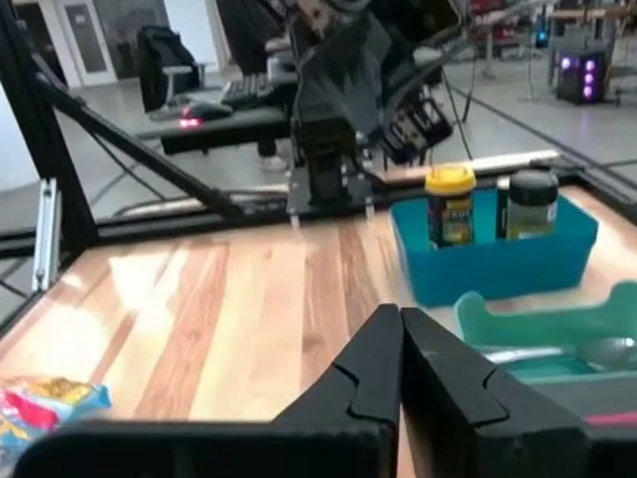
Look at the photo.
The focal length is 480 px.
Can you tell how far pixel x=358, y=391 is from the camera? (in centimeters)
6.6 centimeters.
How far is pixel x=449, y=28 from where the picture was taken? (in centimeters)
32.9 centimeters.
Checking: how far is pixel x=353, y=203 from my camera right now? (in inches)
26.8 inches.
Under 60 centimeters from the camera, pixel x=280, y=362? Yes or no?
Yes.
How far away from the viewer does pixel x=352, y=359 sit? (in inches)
3.0 inches.
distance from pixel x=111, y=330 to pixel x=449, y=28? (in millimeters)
426 millimeters.
